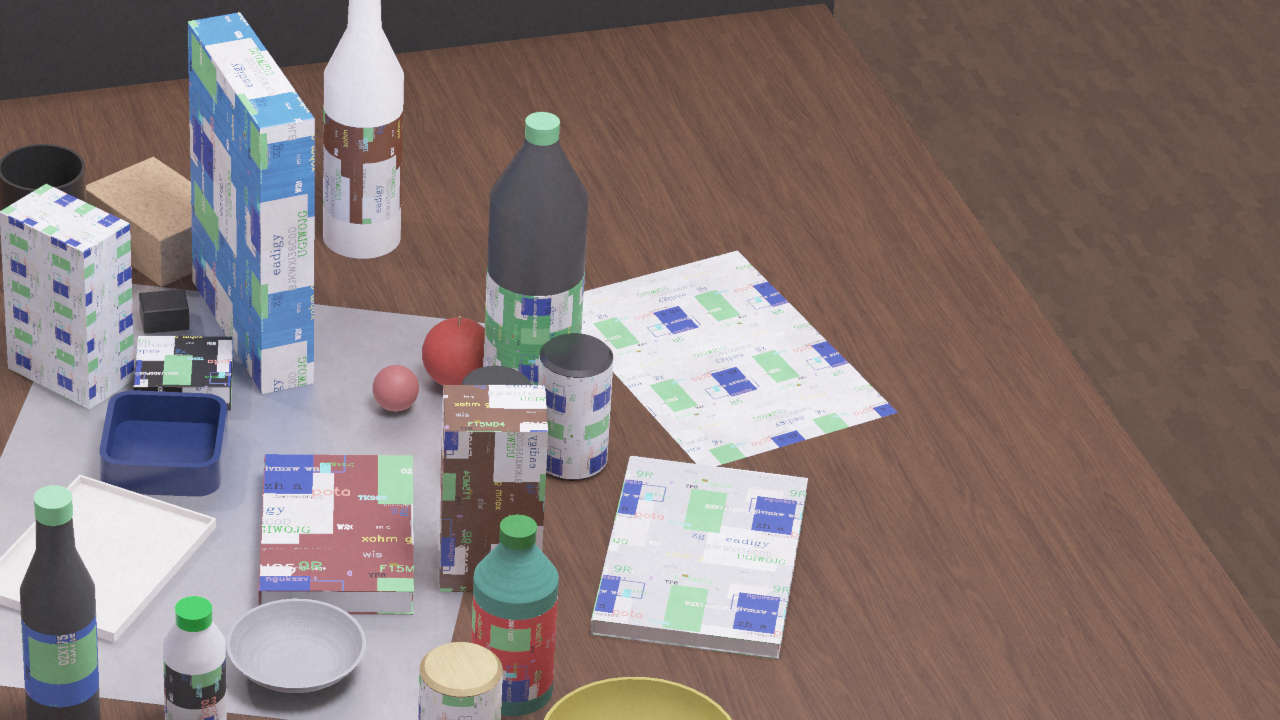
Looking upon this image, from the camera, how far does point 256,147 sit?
3.30 metres

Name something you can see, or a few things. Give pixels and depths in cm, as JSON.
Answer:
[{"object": "can", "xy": [576, 404], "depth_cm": 330.7}]

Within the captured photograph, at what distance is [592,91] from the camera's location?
3912mm

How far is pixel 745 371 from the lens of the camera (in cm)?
351.4

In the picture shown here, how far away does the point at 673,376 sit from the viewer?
3501 millimetres

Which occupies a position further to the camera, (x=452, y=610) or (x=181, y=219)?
(x=181, y=219)

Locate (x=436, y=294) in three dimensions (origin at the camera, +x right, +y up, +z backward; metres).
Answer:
(-0.196, 0.063, -3.591)

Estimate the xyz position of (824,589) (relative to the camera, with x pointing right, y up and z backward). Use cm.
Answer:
(16.1, -20.0, -325.3)

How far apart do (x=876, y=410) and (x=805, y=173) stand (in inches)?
16.11

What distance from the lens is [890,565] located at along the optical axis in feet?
10.78

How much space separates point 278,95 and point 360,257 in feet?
1.13

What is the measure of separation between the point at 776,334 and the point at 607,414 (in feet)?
0.94

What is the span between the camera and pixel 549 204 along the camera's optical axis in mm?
3277

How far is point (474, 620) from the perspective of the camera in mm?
3064

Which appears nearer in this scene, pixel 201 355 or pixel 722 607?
pixel 722 607

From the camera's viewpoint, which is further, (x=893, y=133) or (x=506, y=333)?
(x=893, y=133)

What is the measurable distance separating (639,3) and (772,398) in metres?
0.69

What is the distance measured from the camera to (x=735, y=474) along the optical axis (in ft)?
11.00
